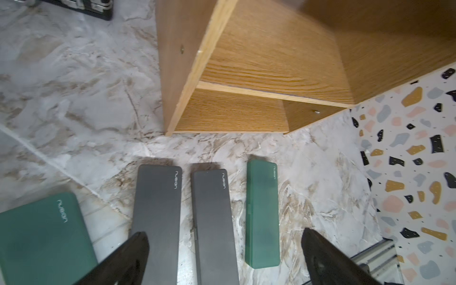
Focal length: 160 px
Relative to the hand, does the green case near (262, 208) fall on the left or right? right
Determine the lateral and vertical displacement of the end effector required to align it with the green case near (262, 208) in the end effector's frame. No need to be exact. right by 8 centimeters, down by 16 centimeters
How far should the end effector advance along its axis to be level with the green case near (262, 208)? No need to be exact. 18 centimeters
